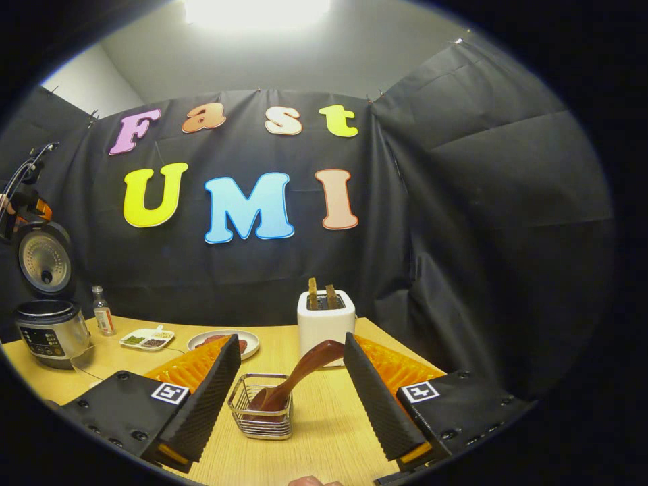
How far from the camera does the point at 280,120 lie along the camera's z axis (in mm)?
916

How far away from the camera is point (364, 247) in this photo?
93.5cm

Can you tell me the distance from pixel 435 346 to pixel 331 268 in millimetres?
557

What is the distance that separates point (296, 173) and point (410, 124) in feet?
1.986

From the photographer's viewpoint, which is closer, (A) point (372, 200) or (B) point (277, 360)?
(B) point (277, 360)

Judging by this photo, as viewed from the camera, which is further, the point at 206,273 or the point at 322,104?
the point at 322,104

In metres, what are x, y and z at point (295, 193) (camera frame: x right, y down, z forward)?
(-0.115, -0.235, 0.873)

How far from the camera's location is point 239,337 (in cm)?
55.1

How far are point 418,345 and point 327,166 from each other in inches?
37.61

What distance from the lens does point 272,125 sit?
35.32 inches

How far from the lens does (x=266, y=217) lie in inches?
32.33

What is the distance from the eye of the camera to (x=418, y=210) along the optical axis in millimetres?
844

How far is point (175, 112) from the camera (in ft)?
2.402

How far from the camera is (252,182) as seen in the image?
0.825m

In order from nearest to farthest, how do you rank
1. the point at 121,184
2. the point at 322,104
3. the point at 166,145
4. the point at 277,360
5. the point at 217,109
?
the point at 277,360
the point at 121,184
the point at 166,145
the point at 217,109
the point at 322,104

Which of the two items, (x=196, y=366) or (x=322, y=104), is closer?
(x=196, y=366)

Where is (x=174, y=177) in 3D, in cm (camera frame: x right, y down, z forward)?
(-61.2, -32.3, 70.9)

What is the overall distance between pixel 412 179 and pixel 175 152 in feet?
3.474

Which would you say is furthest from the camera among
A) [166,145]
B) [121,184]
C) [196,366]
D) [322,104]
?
[322,104]

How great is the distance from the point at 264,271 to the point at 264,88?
117.5 cm

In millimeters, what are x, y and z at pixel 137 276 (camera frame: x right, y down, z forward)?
(-747, 152, 626)

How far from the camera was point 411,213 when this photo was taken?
2.897ft

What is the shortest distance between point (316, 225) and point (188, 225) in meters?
0.517
